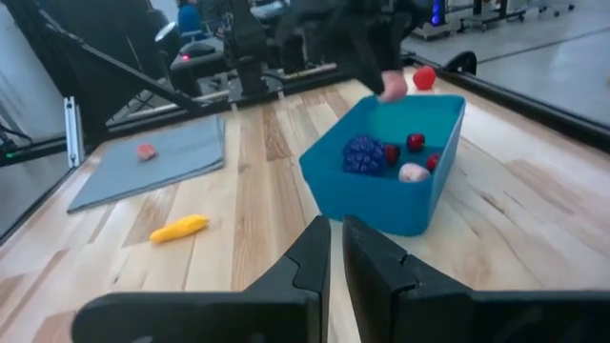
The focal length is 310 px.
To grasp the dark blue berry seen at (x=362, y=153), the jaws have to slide right.
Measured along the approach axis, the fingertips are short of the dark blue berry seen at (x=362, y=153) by 236 millimetres.
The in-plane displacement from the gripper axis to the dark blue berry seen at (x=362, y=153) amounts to 52 millimetres to the right and 46 millimetres down.
